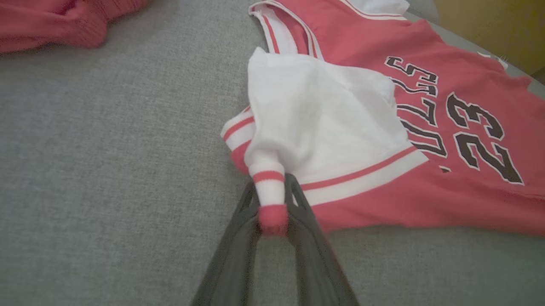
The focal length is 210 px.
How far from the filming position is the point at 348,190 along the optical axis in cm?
12.6

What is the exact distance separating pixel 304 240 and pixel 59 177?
12.7 cm

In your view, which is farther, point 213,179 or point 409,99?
point 409,99

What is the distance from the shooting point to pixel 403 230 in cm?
14.5

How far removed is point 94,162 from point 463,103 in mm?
325

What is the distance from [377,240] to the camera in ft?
0.452

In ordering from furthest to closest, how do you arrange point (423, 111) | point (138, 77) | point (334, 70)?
point (423, 111), point (334, 70), point (138, 77)

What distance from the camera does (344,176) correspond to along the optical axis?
5.05 inches

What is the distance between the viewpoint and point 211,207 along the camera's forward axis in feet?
0.386

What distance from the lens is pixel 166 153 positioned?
121mm

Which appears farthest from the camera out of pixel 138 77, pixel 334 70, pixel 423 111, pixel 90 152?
pixel 423 111

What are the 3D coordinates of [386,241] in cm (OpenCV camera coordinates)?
(7.7, 5.4, 13.9)

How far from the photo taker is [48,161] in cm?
10.4

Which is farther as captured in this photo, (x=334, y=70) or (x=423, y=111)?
(x=423, y=111)

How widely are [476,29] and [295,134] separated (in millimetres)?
731

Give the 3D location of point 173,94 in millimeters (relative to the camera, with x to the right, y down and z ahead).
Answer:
(-65, -45, 135)

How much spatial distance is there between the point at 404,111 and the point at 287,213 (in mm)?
159

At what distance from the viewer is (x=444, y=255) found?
0.486 feet

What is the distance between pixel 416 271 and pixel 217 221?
5.44 inches

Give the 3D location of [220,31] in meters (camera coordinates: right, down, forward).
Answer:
(-0.043, -0.109, 0.170)

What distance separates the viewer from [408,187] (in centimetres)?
13.6

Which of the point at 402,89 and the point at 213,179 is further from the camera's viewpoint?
the point at 402,89

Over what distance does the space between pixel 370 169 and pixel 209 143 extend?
0.339 ft
